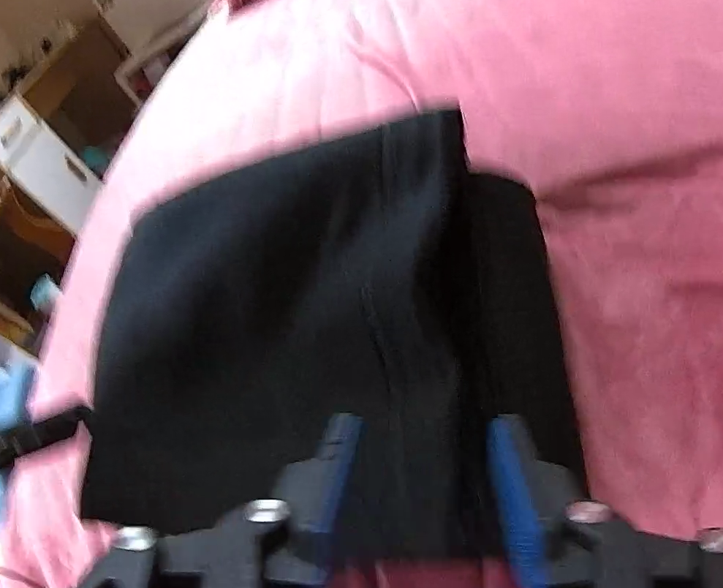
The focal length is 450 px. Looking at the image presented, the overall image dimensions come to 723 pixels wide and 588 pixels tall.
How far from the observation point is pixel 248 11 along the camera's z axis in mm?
871

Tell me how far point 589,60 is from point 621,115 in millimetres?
81

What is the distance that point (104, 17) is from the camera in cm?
148.9

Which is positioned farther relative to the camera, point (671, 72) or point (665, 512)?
point (671, 72)

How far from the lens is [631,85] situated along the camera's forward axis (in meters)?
0.262

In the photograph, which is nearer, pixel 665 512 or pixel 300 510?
pixel 300 510

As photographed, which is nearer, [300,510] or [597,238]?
[300,510]

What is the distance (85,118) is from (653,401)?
2467 millimetres

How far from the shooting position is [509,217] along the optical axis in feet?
0.631

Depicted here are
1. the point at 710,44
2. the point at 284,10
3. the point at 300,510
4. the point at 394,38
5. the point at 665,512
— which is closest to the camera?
the point at 300,510

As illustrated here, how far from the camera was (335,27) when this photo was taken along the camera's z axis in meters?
0.543

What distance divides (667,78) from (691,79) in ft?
0.068

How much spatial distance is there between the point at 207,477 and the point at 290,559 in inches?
5.78

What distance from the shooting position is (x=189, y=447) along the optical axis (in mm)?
203

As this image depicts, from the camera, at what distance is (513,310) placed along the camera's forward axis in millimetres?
173

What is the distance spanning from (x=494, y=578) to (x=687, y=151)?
0.270 meters

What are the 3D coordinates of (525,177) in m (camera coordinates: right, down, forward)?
(0.101, -0.074, 0.259)

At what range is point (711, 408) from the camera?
0.151m

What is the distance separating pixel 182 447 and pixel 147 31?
6.816ft

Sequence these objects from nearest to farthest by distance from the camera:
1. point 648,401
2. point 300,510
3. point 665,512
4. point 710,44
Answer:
point 300,510
point 665,512
point 648,401
point 710,44

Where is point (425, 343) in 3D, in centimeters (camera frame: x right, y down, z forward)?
(2.5, 1.9, 17.1)

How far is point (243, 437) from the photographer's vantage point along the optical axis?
19.7cm

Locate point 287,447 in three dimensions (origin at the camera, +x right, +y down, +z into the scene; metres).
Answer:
(-0.034, 0.066, 0.186)
